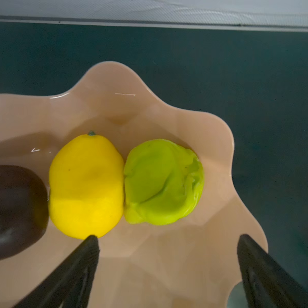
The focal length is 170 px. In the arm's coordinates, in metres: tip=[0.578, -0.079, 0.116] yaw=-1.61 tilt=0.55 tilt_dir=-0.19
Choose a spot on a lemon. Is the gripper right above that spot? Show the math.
Lemon: at (86, 186)
Spot straight below the gripper: (162, 228)
Offset right in the image ≈ -0.055 m
Offset up in the image ≈ 0.029 m
Image right, in the arm's axes = (cos(yaw), sin(yaw)) = (cos(-1.61), sin(-1.61)) = (-0.039, -0.999)
Image up, in the arm's axes = (-sin(yaw), cos(yaw)) = (0.999, -0.039)
Move = offset right × image right + offset up × image up = -0.055 × (-0.039, -0.999) + 0.029 × (0.999, -0.039) = (0.031, 0.054) m
Target = tip + move = (0.578, -0.079) + (0.031, 0.054) = (0.609, -0.025) m
Length of the move = √(0.031² + 0.054²) = 0.062 m
Lined up (within 0.02 m)? 0.062 ≥ 0.02, so no
